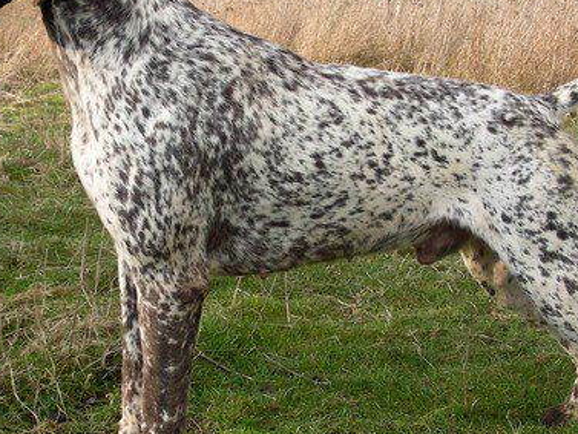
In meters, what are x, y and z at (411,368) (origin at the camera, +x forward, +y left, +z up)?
(3.96, -0.56, -0.69)

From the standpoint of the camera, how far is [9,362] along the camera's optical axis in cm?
349

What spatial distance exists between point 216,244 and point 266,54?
0.67 meters

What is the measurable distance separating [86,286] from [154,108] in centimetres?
211

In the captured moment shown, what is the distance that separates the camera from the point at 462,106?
2.96m

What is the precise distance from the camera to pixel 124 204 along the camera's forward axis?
8.53ft

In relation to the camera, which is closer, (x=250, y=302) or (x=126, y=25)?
(x=126, y=25)

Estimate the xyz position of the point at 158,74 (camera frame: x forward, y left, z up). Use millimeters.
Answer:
(2655, 402, 439)

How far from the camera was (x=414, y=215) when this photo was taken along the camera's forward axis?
294 centimetres

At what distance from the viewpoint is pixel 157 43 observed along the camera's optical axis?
269cm

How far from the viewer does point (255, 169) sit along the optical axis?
9.14 ft

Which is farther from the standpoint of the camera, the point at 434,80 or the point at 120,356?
the point at 120,356

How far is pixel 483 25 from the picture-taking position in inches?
362

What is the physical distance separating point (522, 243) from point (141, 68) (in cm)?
136

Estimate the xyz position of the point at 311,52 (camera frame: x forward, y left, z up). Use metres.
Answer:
(9.70, -0.26, 1.85)

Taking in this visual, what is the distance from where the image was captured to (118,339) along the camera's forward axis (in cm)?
380

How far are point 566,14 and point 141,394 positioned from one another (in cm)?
732

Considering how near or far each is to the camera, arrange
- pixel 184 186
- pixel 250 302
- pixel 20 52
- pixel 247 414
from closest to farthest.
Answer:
pixel 184 186, pixel 247 414, pixel 250 302, pixel 20 52

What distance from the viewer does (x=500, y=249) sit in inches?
115

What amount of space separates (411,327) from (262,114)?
6.19 ft

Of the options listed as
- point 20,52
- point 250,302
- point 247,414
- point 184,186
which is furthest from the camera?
point 20,52

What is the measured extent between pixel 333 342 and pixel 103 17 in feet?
6.66

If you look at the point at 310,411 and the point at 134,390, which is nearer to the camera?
the point at 134,390
